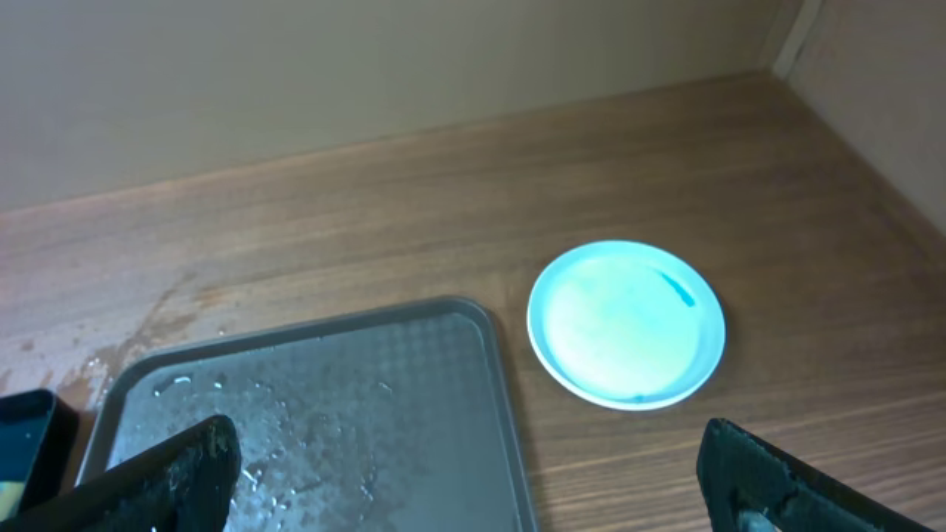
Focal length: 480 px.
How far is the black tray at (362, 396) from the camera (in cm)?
48.7
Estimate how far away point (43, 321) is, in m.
0.573
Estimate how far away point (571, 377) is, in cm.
45.9
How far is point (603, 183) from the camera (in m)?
0.621
